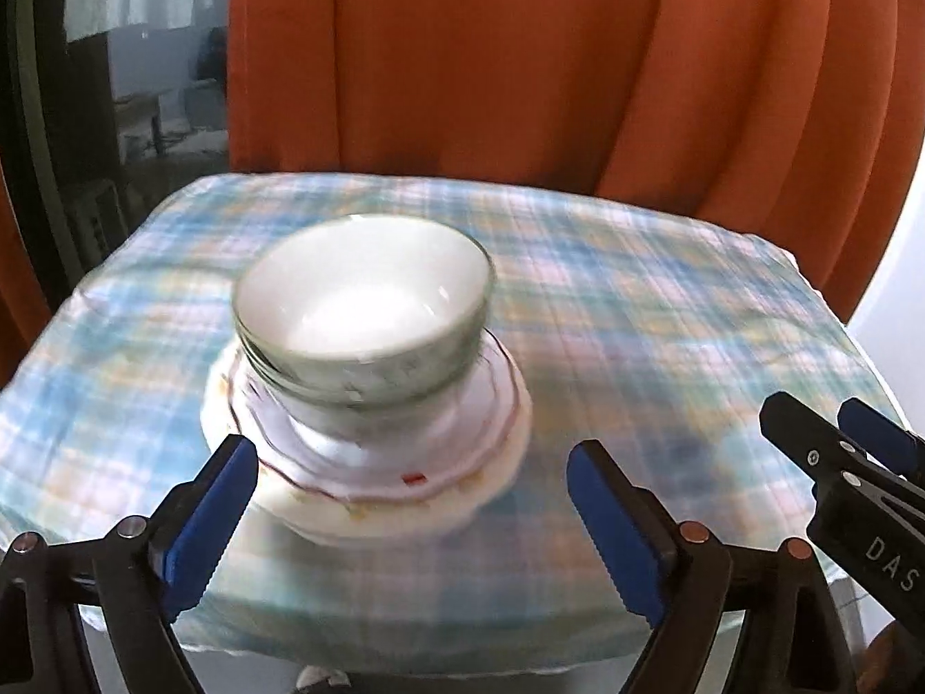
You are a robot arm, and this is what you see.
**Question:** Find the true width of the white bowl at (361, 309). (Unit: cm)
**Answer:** 11.2 centimetres

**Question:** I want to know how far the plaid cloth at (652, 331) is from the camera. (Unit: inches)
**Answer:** 15.7 inches

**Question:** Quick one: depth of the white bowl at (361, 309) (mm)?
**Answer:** 231 millimetres

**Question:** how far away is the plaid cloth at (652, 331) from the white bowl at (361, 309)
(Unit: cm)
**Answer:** 33.0 centimetres

